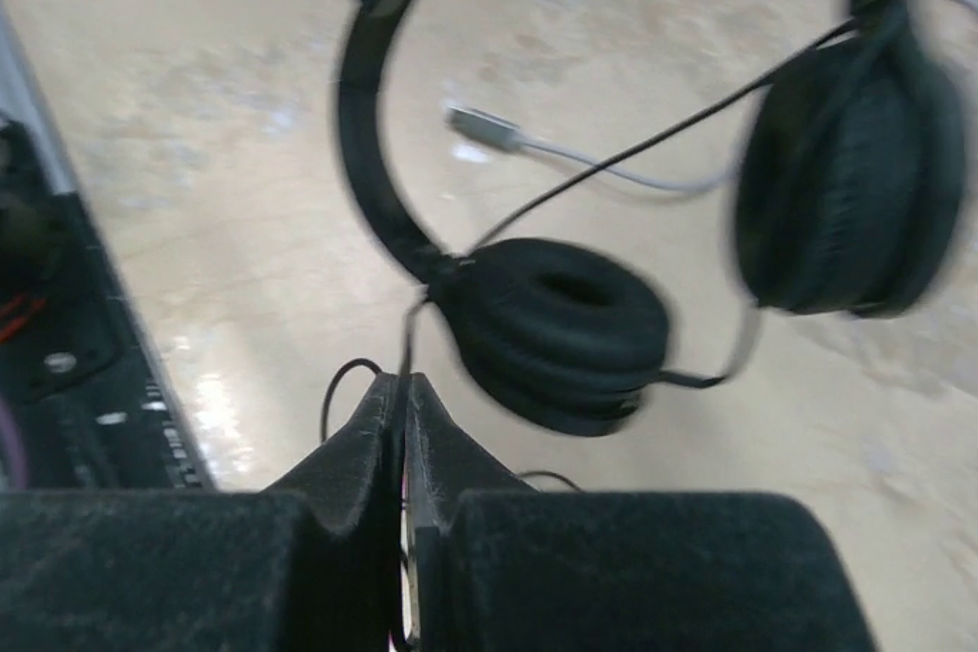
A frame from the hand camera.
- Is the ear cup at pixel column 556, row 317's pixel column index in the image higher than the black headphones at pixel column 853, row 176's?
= no
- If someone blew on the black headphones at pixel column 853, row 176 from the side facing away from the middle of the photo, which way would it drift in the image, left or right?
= left
